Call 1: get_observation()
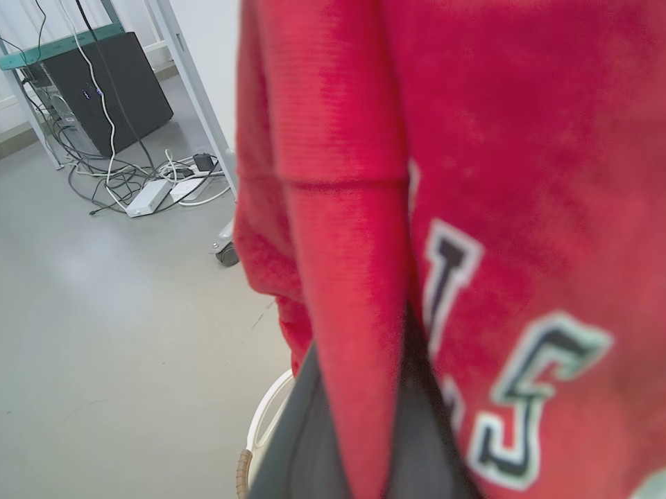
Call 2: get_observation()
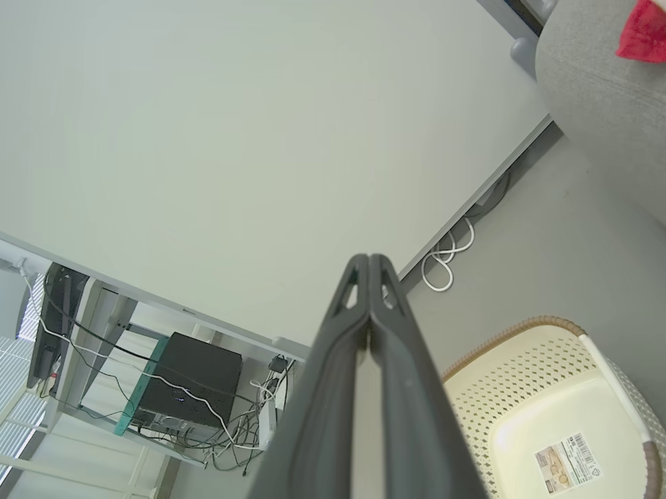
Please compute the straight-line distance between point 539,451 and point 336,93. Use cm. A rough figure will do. 69 cm.
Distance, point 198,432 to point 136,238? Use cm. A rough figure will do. 151 cm.
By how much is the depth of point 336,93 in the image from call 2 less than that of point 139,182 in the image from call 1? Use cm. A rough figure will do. 80 cm.
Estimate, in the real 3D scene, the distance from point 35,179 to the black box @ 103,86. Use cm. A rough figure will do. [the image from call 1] 55 cm.
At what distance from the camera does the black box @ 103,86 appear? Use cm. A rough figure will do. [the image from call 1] 167 cm.
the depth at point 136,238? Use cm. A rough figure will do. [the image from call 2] 84 cm.
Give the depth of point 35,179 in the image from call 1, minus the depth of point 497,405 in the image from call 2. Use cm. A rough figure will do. 121 cm.
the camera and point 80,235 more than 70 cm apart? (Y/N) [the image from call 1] Y.
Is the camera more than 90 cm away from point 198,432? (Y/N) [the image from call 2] Y.
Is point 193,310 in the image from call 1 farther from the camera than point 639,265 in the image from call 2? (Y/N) Y.
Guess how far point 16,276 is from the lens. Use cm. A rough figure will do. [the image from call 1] 110 cm.
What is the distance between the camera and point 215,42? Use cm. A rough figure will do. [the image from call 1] 71 cm.
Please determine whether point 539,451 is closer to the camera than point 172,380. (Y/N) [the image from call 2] Y.
